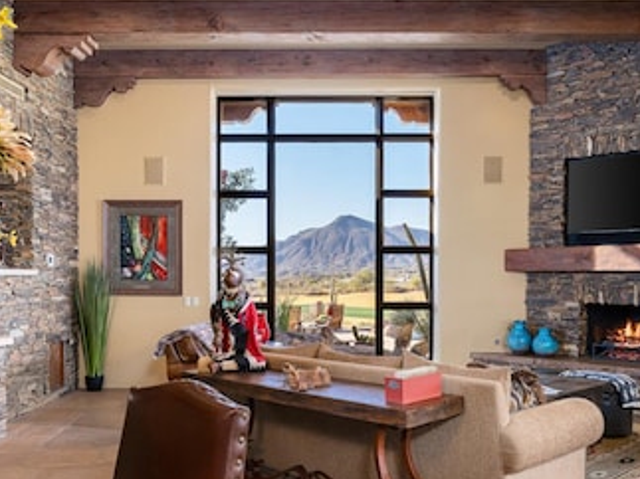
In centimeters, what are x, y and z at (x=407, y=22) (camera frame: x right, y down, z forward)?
(77, -189, 603)

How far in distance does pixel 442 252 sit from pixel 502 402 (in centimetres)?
431

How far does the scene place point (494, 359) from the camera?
261 inches

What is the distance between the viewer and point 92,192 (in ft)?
24.0

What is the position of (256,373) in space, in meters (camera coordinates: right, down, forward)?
(-0.35, 0.75, 3.75)

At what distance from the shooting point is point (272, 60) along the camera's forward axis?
7.23 meters

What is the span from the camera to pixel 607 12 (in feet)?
19.5

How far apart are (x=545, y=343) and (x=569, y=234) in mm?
1152

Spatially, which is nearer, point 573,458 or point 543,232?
point 573,458

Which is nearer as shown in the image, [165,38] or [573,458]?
[573,458]

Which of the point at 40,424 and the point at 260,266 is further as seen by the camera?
the point at 260,266

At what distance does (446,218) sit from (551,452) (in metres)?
4.36

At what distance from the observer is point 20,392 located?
5.90 meters

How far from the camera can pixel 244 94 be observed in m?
7.48

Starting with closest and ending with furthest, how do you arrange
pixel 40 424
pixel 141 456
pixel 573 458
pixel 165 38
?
1. pixel 141 456
2. pixel 573 458
3. pixel 40 424
4. pixel 165 38

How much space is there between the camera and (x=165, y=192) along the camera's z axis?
732cm

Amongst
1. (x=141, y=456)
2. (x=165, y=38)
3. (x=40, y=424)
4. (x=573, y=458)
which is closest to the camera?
(x=141, y=456)

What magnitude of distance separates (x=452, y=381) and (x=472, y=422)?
210 mm

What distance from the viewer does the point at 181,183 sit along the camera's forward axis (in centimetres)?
732

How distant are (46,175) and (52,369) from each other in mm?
1872

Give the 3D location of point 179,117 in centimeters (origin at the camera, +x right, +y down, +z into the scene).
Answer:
(-151, -130, 738)

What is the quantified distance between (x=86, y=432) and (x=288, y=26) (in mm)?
3798

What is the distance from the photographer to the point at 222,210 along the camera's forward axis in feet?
24.8
